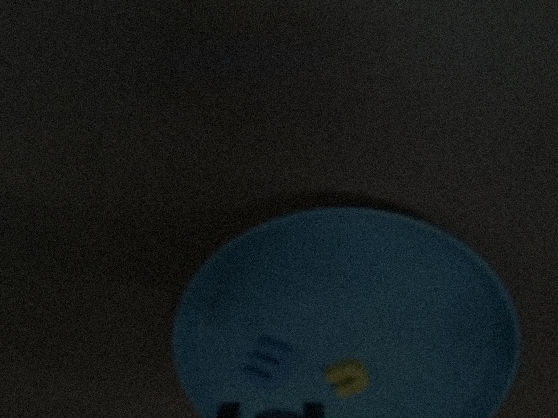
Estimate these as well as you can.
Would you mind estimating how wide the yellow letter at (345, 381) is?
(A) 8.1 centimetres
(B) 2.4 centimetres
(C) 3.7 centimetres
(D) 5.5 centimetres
B

